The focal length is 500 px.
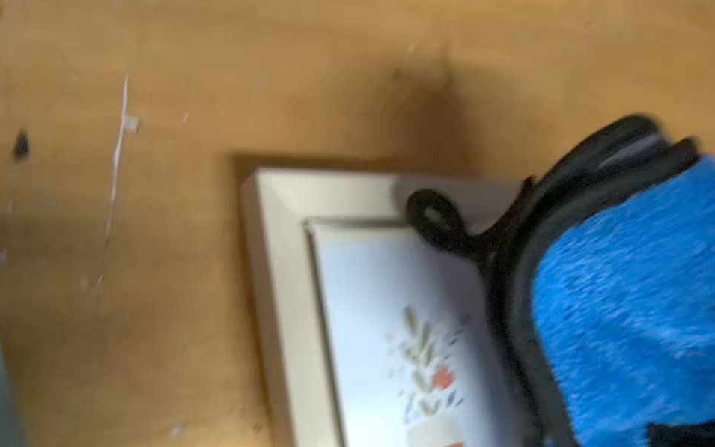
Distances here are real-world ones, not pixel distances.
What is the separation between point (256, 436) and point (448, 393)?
3.65 inches

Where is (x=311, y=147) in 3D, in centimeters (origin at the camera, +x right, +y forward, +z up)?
(-2.0, 22.8, 3.0)

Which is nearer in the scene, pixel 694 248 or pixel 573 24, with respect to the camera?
pixel 694 248

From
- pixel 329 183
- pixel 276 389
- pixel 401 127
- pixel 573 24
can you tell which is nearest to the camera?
pixel 276 389

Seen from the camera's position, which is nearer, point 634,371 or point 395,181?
point 634,371

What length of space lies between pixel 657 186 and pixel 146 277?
0.567ft

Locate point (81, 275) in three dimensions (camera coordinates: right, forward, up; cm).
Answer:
(-9.3, 16.7, -1.7)

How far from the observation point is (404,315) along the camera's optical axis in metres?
0.228

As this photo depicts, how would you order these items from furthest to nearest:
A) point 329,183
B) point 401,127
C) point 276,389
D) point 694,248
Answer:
1. point 401,127
2. point 329,183
3. point 276,389
4. point 694,248

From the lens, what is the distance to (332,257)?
0.215 metres

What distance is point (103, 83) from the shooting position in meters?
0.189

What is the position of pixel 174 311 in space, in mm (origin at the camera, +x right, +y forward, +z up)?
(-66, 179, -30)

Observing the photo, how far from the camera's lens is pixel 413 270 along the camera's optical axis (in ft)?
0.779

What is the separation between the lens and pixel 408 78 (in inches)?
10.65

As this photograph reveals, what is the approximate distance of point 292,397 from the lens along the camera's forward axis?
0.185m

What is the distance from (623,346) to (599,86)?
25.7cm

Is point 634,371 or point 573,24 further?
point 573,24

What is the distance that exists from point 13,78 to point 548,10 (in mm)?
320

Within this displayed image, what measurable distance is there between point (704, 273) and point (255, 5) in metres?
0.201

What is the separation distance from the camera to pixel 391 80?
26.4 cm

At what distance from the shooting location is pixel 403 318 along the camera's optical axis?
22.7cm

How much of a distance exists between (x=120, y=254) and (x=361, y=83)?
137mm

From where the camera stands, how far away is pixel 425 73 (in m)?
0.279
